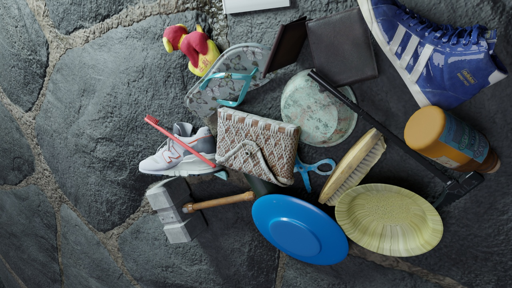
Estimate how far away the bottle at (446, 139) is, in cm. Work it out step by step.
Opposite edges: (409, 118), (498, 169)
Actual size across the line of sight ≈ 15.1 cm
Size in the image = sqrt((498 - 409)^2 + (169 - 118)^2) = 103 px
Focal length ≈ 370 px
Depth = focal length * actual size / size in the image = 370 * 15.1 / 103 = 54.2 cm
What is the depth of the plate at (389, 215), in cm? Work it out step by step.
Opposite edges: (336, 202), (441, 237)
Actual size across the line of sight ≈ 20.4 cm
Size in the image = sqrt((441 - 336)^2 + (237 - 202)^2) = 111 px
Depth = focal length * actual size / size in the image = 370 * 20.4 / 111 = 68.0 cm
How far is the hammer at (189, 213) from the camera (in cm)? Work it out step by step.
Opposite edges: (169, 241), (252, 190)
Actual size across the line of sight ≈ 24.1 cm
Size in the image = sqrt((252 - 169)^2 + (241 - 190)^2) = 97 px
Depth = focal length * actual size / size in the image = 370 * 24.1 / 97 = 91.9 cm
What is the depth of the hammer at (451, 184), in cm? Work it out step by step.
Opposite edges: (307, 75), (481, 183)
Actual size across the line of sight ≈ 33.6 cm
Size in the image = sqrt((481 - 307)^2 + (183 - 75)^2) = 205 px
Depth = focal length * actual size / size in the image = 370 * 33.6 / 205 = 60.6 cm
